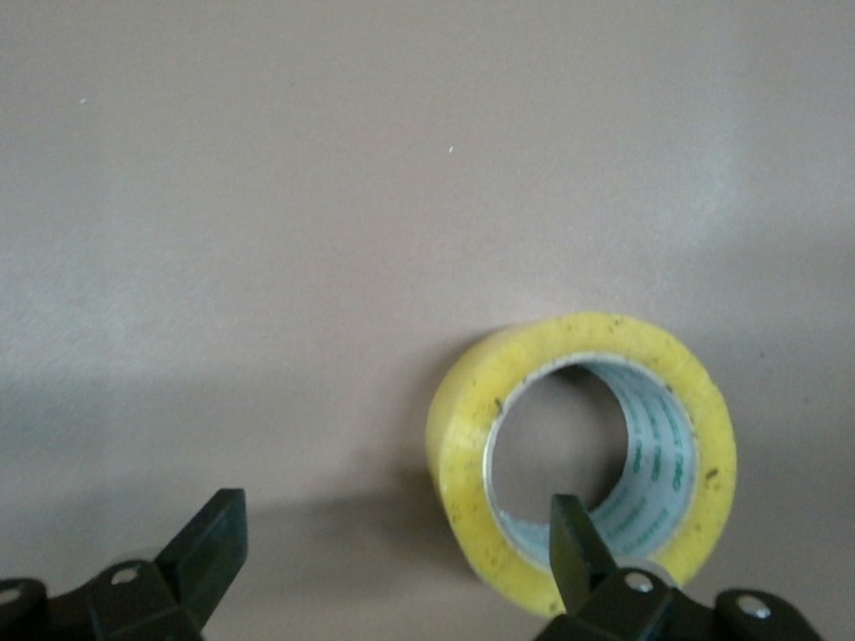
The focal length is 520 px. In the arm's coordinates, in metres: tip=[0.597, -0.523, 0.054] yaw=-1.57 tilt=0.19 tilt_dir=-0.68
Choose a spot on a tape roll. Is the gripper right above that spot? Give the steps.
Tape roll: at (663, 514)
Spot straight below the gripper: (391, 480)
Offset right in the picture ≈ 0.102 m
Offset up in the picture ≈ -0.009 m
Picture right, in the arm's axes = (cos(yaw), sin(yaw)) = (cos(-1.57), sin(-1.57)) = (0.001, -1.000)
Picture up, in the arm's axes = (-sin(yaw), cos(yaw)) = (1.000, 0.001)
Move = offset right × picture right + offset up × picture up = 0.102 × (0.001, -1.000) + (-0.009) × (1.000, 0.001) = (-0.009, -0.102) m
Goal = tip + move = (0.597, -0.523) + (-0.009, -0.102) = (0.588, -0.625) m
Length of the move = √((-0.009)² + (-0.102)²) = 0.102 m
Lined up (within 0.02 m)? 0.102 ≥ 0.02, so no
